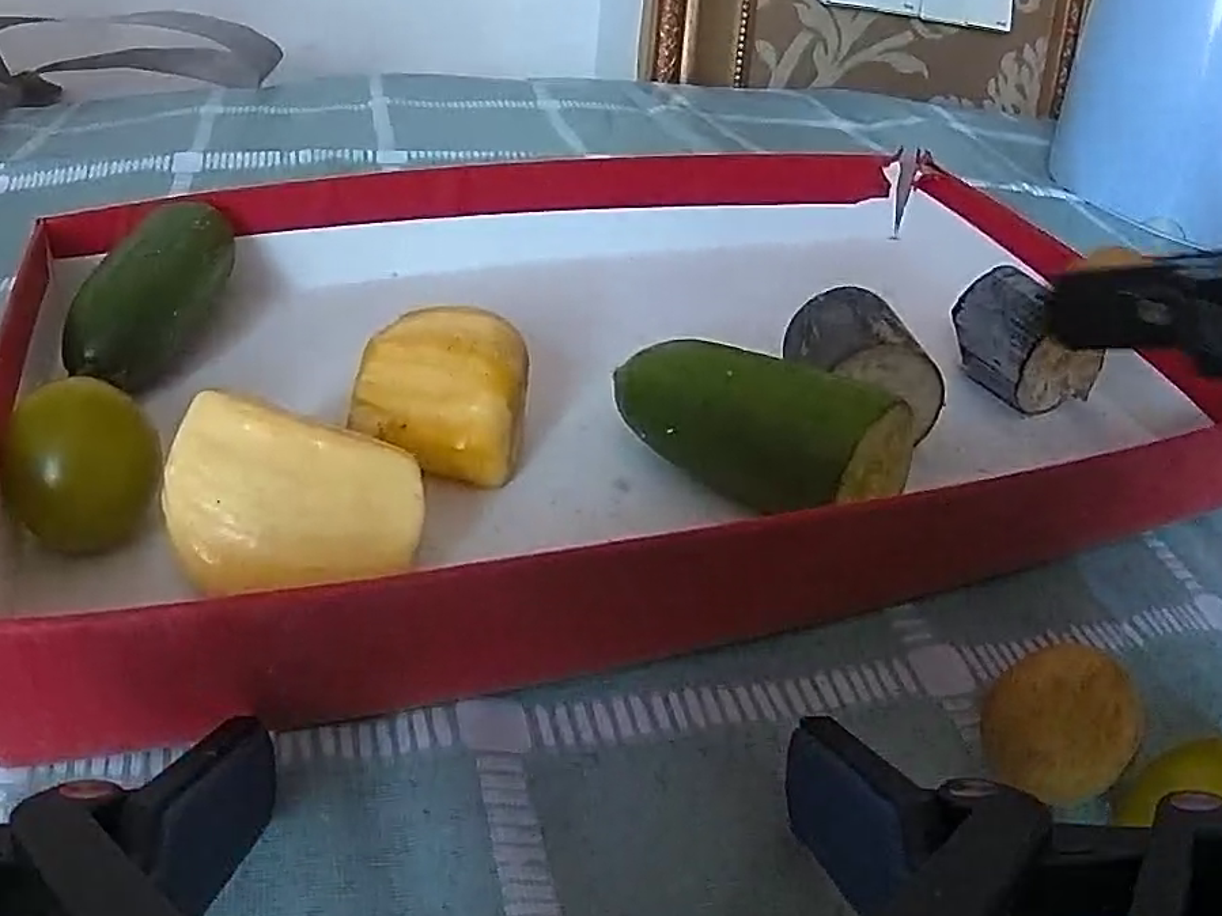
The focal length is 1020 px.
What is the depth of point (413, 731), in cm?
17.2
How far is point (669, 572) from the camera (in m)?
0.169
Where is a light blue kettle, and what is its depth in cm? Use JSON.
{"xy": [1211, 36], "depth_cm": 41.4}
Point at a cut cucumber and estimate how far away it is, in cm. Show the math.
Pixel: (756, 426)
Endpoints: (731, 501), (774, 358)
Size in pixels = √((774 − 731)² + (501 − 358)²) = 149 px
Real size ≈ 3.3 cm
Depth = focal length × real size ÷ size in pixels = 1020 × 3.3 ÷ 149 = 22.6 cm
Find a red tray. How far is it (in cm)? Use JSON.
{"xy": [409, 627], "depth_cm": 15.7}
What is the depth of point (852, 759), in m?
0.122
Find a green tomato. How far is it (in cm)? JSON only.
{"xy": [83, 464], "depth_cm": 18.6}
